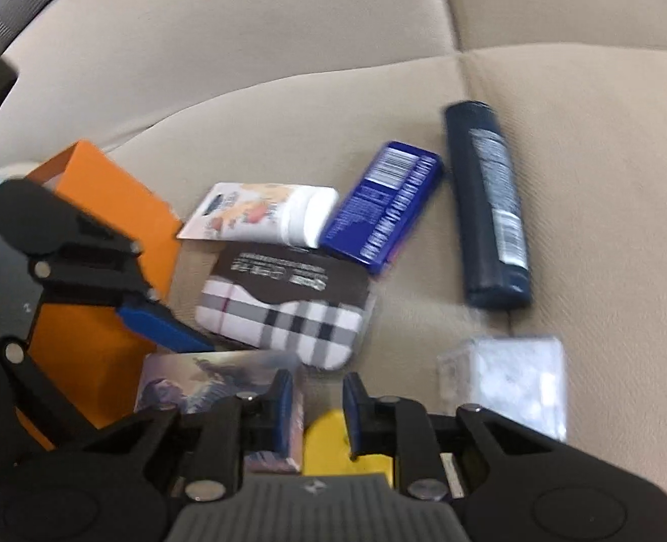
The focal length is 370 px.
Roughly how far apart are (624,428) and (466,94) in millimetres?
238

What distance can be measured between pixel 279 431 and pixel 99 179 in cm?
20.8

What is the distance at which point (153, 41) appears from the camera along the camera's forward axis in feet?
1.141

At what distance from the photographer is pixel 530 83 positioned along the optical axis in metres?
0.227

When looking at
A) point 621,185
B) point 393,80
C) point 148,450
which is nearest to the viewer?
point 148,450

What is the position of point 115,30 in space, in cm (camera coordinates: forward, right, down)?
(34.5, -26.4, -30.6)

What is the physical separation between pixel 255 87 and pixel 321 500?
394 millimetres

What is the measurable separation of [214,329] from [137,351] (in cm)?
5.6

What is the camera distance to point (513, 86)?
230 mm

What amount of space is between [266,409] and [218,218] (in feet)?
0.612

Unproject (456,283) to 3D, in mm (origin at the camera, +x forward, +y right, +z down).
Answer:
(201, 67, 6)

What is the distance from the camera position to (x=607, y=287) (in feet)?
0.491

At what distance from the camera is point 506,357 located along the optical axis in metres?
0.156

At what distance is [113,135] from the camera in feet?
1.587

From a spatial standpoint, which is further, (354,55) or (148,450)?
(354,55)

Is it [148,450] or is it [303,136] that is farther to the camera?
[303,136]

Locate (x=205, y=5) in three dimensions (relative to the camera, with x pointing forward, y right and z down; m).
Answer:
(0.302, -0.126, -0.274)

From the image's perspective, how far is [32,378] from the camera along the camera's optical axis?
0.083m

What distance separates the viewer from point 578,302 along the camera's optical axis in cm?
15.3

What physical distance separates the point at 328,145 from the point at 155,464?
253mm

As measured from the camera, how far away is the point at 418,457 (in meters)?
0.066

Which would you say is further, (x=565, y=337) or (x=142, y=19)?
(x=142, y=19)

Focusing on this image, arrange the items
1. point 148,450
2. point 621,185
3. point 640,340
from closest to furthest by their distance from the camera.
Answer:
point 148,450
point 640,340
point 621,185
